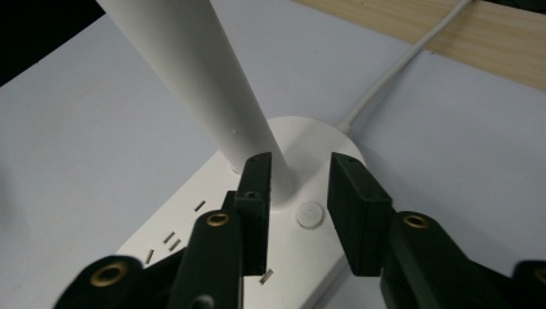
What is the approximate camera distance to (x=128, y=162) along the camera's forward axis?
0.241 m

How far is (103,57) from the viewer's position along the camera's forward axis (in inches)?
13.48

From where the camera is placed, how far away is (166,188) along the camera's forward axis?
216 millimetres

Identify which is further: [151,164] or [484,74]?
[151,164]

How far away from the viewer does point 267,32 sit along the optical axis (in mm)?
277

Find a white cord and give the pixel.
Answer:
(401, 63)

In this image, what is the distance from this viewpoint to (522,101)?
174 millimetres

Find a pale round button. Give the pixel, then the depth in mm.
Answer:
[310, 213], 142 mm

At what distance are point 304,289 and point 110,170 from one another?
200 millimetres

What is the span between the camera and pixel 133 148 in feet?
0.813

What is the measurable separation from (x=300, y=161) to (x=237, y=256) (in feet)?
0.355

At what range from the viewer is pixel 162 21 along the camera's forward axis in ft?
0.208

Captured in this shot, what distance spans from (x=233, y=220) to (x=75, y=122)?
302 millimetres

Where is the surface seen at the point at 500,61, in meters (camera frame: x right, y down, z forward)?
(0.167, -0.068, 0.204)

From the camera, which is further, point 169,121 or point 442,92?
point 169,121

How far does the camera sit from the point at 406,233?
2.52 inches

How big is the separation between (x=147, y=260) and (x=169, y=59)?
0.126m

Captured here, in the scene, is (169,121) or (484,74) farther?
(169,121)

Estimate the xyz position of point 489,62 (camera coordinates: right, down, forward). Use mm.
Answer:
(161, -68, 206)
